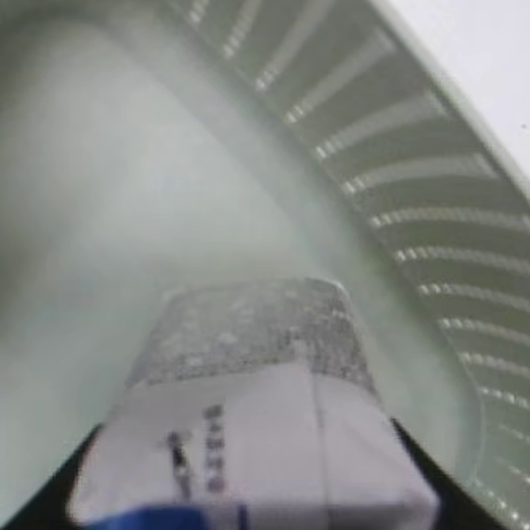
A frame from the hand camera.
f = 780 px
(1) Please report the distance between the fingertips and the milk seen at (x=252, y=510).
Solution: around 39 millimetres
